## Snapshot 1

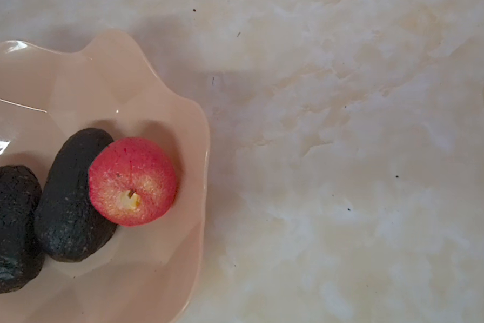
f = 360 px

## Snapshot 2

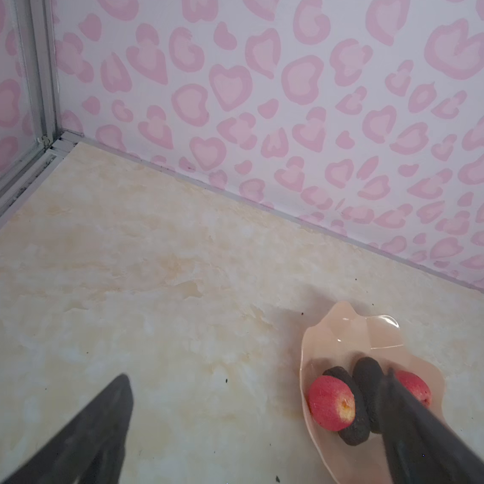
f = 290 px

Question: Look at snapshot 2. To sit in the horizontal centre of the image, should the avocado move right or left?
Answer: Left.

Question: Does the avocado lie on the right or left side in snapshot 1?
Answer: Left.

